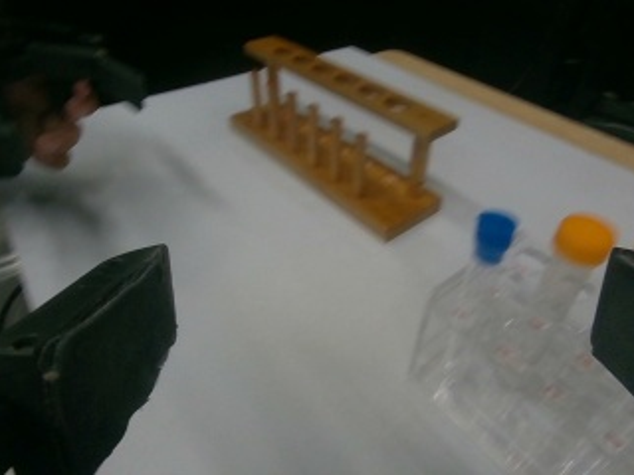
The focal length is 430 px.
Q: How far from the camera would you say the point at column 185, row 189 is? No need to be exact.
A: Approximately 39 cm.
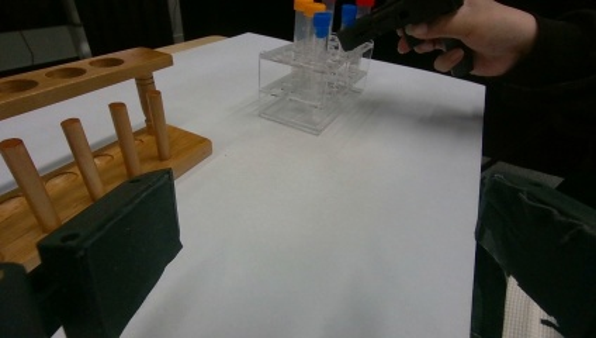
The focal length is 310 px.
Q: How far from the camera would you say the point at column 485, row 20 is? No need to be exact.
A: Approximately 29 cm.
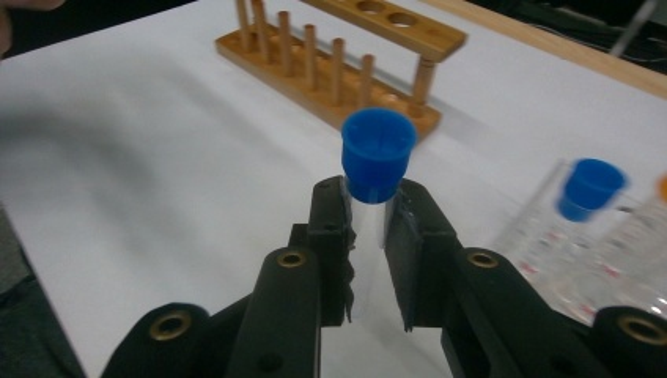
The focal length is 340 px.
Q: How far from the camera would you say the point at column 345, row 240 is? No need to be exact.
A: Approximately 8 cm.
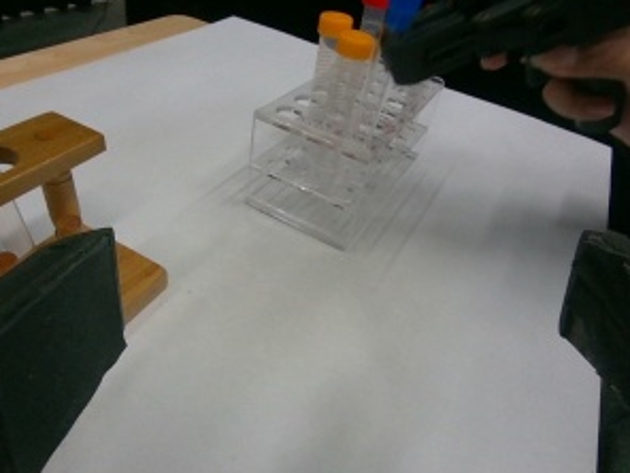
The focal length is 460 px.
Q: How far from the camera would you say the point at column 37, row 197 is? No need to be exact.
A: Approximately 30 cm.
